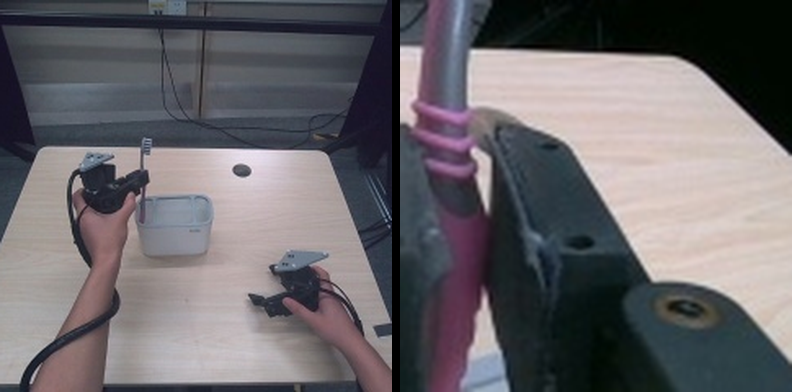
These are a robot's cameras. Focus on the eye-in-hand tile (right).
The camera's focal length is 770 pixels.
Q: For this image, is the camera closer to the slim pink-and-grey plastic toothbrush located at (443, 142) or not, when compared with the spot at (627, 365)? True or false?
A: False
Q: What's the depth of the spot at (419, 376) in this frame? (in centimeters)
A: About 7.9 cm
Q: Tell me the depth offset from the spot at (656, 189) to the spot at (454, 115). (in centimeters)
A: About -40.0 cm
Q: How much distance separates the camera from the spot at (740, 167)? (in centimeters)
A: About 56.7 cm
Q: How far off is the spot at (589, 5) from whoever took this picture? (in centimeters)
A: About 156.8 cm
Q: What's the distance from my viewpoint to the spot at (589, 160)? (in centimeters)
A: About 48.1 cm
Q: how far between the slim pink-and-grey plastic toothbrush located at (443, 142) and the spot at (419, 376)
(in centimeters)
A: About 3.0 cm
